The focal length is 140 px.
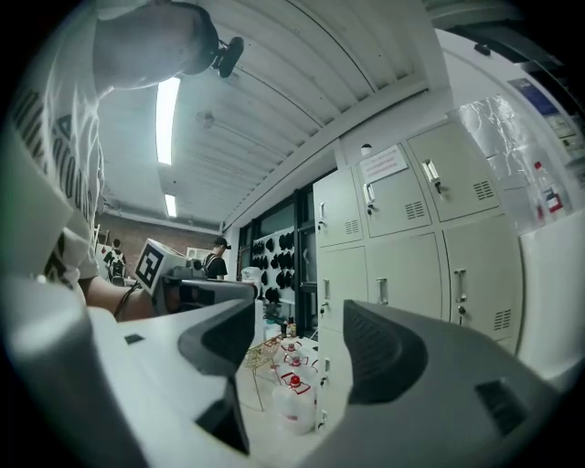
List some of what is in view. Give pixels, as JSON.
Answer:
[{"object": "red cap", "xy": [295, 380]}]

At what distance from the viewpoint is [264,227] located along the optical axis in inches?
130.34

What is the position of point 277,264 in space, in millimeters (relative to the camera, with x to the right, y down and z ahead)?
(-346, 569, 2440)

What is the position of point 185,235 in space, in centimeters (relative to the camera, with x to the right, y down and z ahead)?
(-397.3, 8.1, 414.5)

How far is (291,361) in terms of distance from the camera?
1011 millimetres

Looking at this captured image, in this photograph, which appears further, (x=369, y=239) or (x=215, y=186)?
(x=215, y=186)

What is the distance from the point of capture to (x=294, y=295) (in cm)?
187.8

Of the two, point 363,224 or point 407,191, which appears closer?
point 407,191

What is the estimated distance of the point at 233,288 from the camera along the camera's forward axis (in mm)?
166

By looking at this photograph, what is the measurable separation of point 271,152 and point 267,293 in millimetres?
2465

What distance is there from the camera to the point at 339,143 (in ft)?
4.518

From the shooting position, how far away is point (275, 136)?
159.6cm

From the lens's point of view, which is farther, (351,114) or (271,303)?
(271,303)

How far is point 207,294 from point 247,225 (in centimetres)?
416.7

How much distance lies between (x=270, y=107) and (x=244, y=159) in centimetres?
96.3

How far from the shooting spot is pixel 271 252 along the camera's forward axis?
269.2 centimetres

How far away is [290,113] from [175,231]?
5.178 m

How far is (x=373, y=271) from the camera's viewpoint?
538 mm
